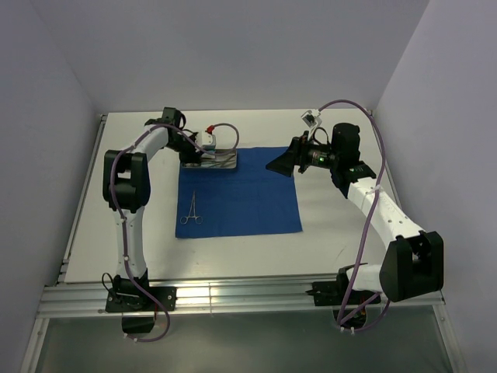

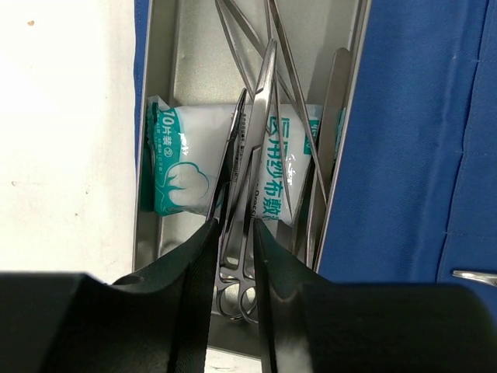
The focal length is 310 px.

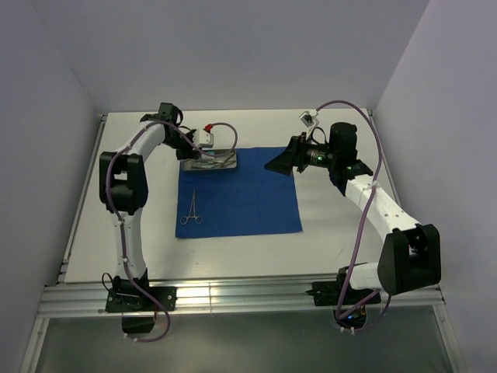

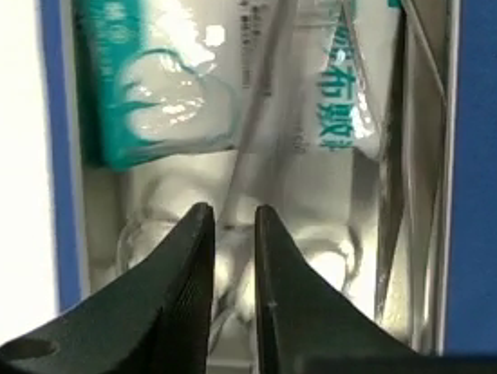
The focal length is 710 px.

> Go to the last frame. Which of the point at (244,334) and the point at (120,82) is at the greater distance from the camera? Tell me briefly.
The point at (244,334) is further.
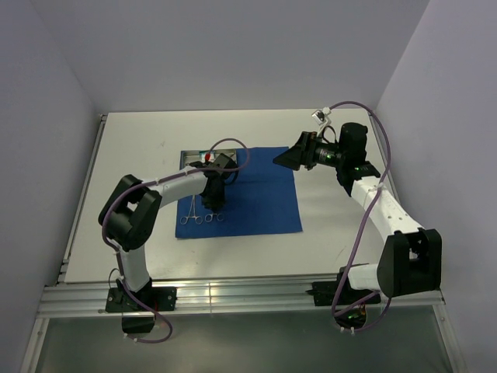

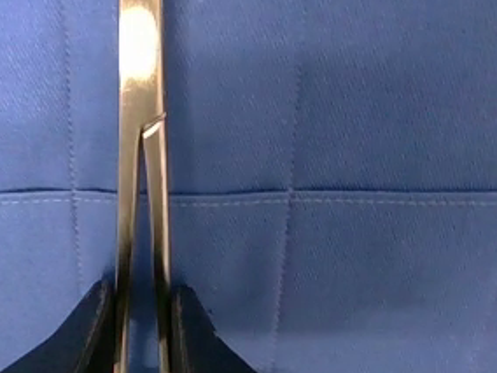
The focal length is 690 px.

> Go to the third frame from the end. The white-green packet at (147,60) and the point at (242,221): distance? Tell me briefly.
Just about 4.8 centimetres.
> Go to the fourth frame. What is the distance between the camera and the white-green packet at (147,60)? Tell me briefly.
The camera is 16.3 centimetres from the white-green packet at (147,60).
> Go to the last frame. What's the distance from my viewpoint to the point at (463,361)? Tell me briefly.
16.4 centimetres.
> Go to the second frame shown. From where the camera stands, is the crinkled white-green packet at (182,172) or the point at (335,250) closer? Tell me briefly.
The crinkled white-green packet at (182,172), I think.
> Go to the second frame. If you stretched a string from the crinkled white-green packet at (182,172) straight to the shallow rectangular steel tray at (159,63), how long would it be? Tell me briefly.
approx 5.5 centimetres
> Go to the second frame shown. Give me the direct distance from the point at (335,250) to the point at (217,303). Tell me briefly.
They're about 7.1 centimetres apart.
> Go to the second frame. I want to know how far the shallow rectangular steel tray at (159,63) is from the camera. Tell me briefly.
Estimated at 14.7 centimetres.
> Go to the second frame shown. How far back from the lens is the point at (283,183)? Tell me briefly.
It's about 14.2 centimetres away.
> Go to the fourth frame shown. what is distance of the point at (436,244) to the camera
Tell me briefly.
Roughly 17.8 centimetres from the viewpoint.
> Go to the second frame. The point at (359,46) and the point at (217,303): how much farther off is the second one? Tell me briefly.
3.1 centimetres more distance.
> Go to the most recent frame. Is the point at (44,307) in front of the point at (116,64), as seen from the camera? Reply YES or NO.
NO
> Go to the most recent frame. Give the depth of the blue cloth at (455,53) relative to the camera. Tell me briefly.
The depth is 12.7 centimetres.
